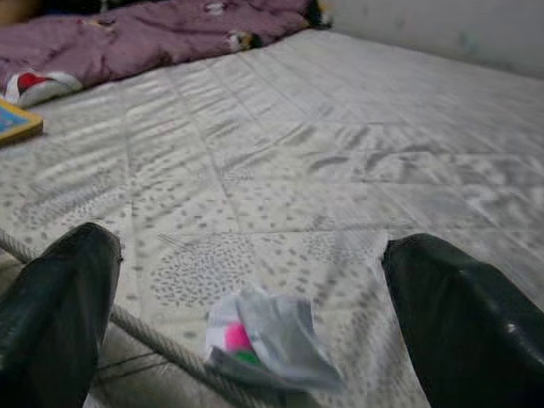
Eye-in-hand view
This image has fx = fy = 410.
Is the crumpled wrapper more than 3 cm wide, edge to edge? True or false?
true
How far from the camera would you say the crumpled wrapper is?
approximately 24.6 cm
